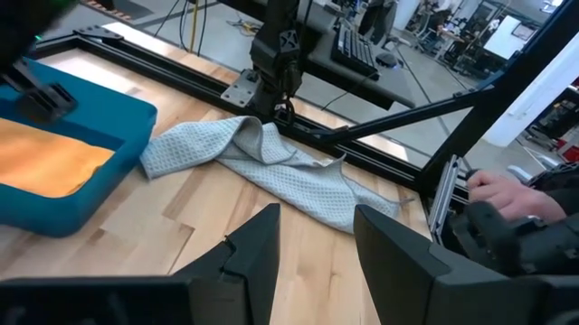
Q: Moving sideways, through which edge could the teal bin at (109, 122) leave the frame only after the longer trip: right or left?
A: right
Q: To set a sponge in the same half of the image as the part of the teal bin at (109, 122), should the robot put it in the left or right half?
A: left
